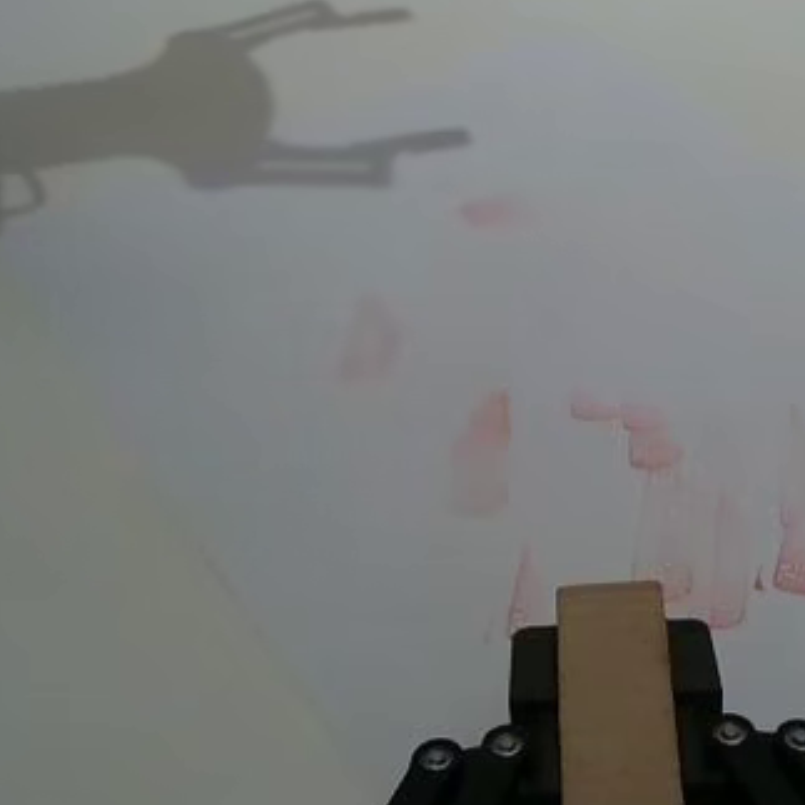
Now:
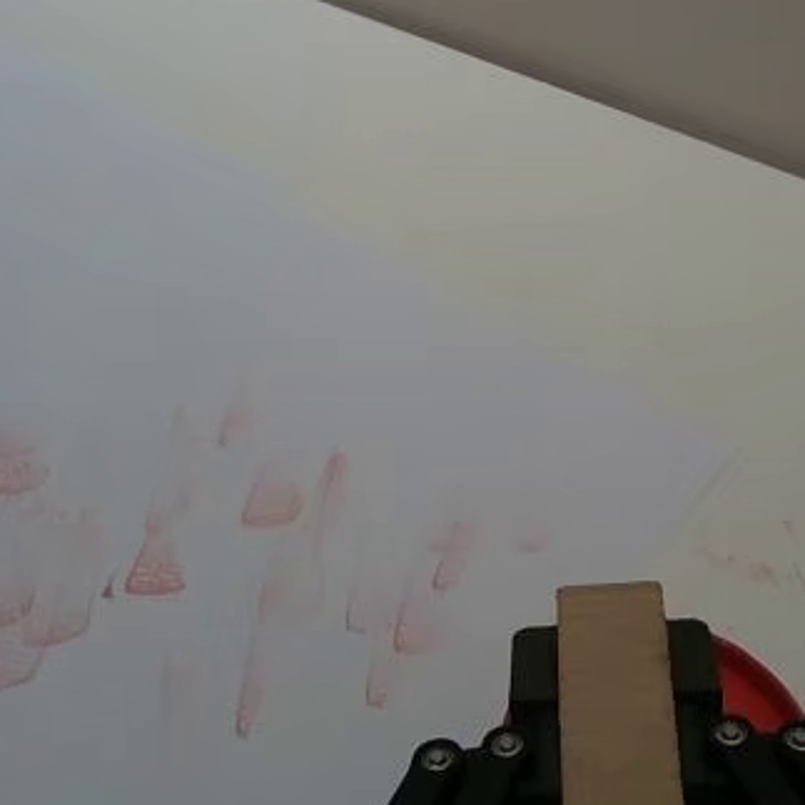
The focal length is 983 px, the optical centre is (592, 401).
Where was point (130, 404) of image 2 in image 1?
[746, 394]
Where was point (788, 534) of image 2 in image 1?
out of view
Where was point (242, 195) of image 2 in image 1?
out of view
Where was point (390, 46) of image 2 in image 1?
out of view
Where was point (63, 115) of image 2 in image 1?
[629, 97]
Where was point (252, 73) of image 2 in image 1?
[795, 64]
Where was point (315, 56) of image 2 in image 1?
out of view
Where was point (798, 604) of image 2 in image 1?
out of view
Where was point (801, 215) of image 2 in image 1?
out of view
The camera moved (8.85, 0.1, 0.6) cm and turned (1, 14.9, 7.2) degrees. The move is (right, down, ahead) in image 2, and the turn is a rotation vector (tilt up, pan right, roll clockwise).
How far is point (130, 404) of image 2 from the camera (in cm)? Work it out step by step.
In image 1: (746, 394)
Lens distortion: small
With the camera's turn undone = (746, 394) rotated by (-1, -14.9, -7.2) degrees = (488, 408)
Disparity in x = 488 − 130 = 358 px
Pixels from centre = 488 − 592 = -104 px
Depth = (focal length × move right − pixels from centre × move ahead) / disparity = (983 × 8.85 − (-104) × 0.6) / 358 = (8699.55 − (-62.4)) / 358 = 8761.95 / 358 = 24.5 cm
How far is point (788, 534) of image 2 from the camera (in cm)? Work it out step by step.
In image 1: out of view, so can't triangulate
Depth by eye ≈ 24.9 cm
